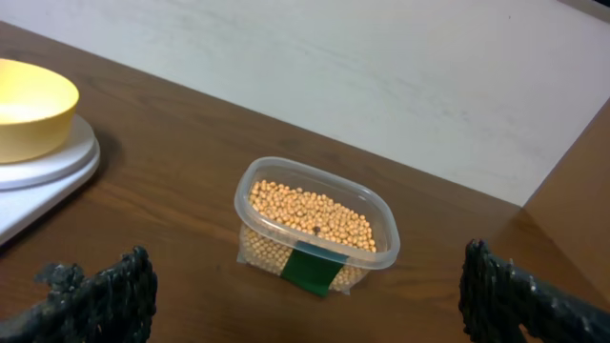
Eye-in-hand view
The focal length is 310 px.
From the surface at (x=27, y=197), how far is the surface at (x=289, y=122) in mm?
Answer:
My estimate is 435 mm.
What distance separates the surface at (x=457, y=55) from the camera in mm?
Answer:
556 mm.
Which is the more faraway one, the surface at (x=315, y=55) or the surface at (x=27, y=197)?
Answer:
The surface at (x=315, y=55), it's more distant.
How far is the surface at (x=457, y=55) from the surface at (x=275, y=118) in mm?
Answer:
I get 353 mm.
